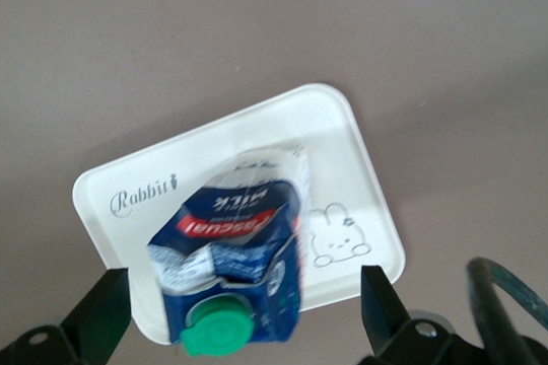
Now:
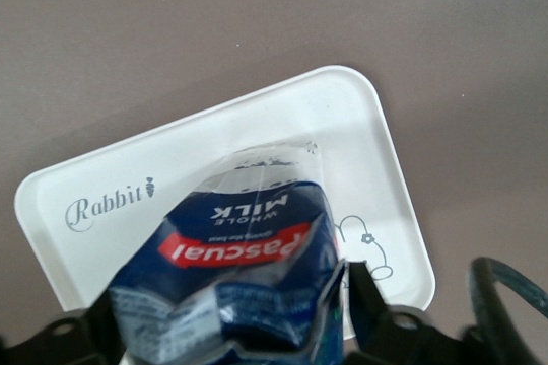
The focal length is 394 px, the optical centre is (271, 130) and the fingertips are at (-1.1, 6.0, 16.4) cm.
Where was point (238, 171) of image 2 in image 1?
[236, 171]
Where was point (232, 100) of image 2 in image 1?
[234, 113]
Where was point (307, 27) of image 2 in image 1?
[292, 53]
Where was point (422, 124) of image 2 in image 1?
[389, 128]
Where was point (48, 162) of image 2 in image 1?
[96, 163]
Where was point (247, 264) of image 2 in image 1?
[232, 235]
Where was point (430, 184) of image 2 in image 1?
[398, 177]
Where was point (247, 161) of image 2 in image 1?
[245, 162]
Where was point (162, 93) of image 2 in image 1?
[180, 108]
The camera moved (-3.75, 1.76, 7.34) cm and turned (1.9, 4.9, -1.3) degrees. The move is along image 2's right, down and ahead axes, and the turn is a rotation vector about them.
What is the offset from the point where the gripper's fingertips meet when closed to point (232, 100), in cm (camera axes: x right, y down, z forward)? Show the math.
Match in image 1: (234, 113)
Lens distortion: small
Without the rotation = (234, 113) rotated by (-1.9, -4.9, 1.3) degrees = (200, 125)
Parallax in x = 200 - 232 = -32 px
Pixels from centre = 200 - 271 = -71 px
Depth = (focal length * move right - pixels from centre * move ahead) / parallax = (394 * (-3.75) - (-71) * 7.34) / (-32) = (-1477.5 - (-521.14)) / (-32) = -956.36 / (-32) = 29.9 cm
Right of the camera = (x - centre x) * depth / focal length = (232 - 271) * 29.9 / 394 = -3.0 cm
Down from the camera = (y - centre y) * depth / focal length = (100 - 130) * 29.9 / 394 = -2.3 cm
Offset = (right, down, depth) - fingertips = (-3.0, -2.3, 29.9) - (-1.1, 6.0, 16.4) = (-1.9, -8.3, 13.5) cm
Between the fingers? no
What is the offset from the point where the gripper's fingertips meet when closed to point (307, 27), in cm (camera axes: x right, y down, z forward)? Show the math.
Match in image 1: (292, 53)
Lens distortion: small
Without the rotation = (292, 53) rotated by (-1.9, -4.9, 1.3) degrees = (260, 67)
Parallax in x = 260 - 307 = -47 px
Pixels from centre = 260 - 271 = -11 px
Depth = (focal length * move right - pixels from centre * move ahead) / parallax = (394 * (-3.75) - (-11) * 7.34) / (-47) = (-1477.5 - (-80.74)) / (-47) = -1396.76 / (-47) = 29.7 cm
Right of the camera = (x - centre x) * depth / focal length = (307 - 271) * 29.7 / 394 = 2.7 cm
Down from the camera = (y - centre y) * depth / focal length = (27 - 130) * 29.7 / 394 = -7.8 cm
Offset = (right, down, depth) - fingertips = (2.7, -7.8, 29.7) - (-1.1, 6.0, 16.4) = (3.8, -13.8, 13.3) cm
Between the fingers? no
